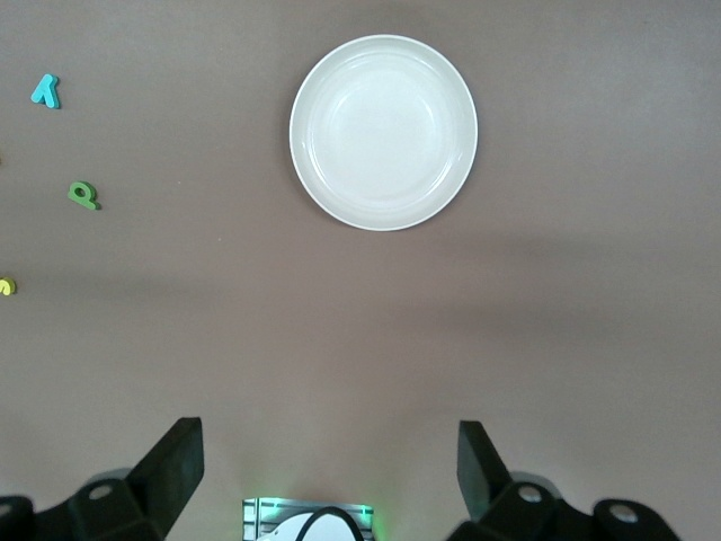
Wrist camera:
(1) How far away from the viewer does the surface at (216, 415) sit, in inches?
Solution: It's about 23.6in away.
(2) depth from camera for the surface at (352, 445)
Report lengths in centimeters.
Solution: It's about 61.7cm away.
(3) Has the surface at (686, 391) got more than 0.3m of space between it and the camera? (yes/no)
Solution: yes
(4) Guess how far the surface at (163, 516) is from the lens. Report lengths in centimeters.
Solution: Depth: 12.2cm.
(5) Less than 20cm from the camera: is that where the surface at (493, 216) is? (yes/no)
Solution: no
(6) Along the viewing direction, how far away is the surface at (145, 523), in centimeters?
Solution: It's roughly 9.1cm from the lens.
